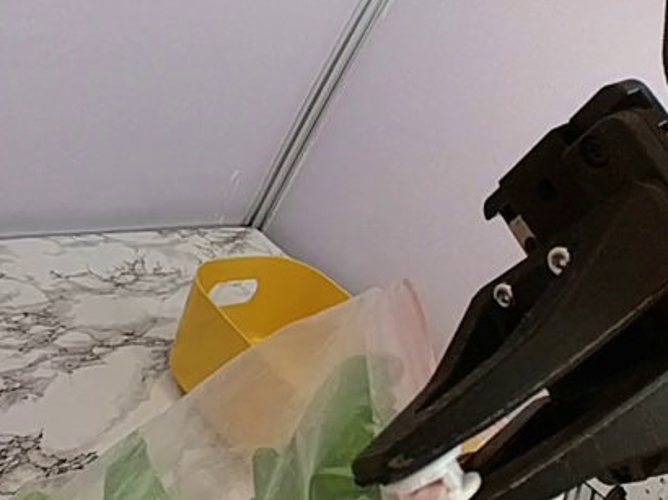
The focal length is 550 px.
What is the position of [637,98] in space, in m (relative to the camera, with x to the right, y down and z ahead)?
(0.075, -0.037, 0.118)

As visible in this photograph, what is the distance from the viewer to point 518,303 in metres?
0.132

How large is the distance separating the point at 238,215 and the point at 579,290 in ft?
3.082

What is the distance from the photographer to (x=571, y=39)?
74.9 cm

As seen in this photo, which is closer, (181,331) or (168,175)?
(181,331)

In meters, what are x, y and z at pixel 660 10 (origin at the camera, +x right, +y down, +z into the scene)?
(0.489, -0.356, 0.671)

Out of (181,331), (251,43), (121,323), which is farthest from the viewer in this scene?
(251,43)

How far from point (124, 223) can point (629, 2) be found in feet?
2.742

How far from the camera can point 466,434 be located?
8.6 cm

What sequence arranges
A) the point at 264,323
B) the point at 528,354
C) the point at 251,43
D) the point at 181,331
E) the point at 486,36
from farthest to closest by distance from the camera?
the point at 486,36
the point at 251,43
the point at 264,323
the point at 181,331
the point at 528,354

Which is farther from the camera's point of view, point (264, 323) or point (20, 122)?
point (264, 323)

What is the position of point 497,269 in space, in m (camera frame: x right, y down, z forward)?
(0.256, 0.030, 0.836)

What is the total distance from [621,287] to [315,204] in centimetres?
91.7

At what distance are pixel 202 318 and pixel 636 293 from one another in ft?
1.451

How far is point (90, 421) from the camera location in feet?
1.417

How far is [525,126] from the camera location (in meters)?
0.800

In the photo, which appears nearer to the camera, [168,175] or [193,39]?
[193,39]

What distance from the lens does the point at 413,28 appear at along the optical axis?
883mm

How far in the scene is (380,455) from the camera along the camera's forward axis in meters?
0.088

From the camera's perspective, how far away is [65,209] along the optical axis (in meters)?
0.667

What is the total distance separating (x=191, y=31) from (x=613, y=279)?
26.94 inches

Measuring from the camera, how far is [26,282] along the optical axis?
21.27 inches

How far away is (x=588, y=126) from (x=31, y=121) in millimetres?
604
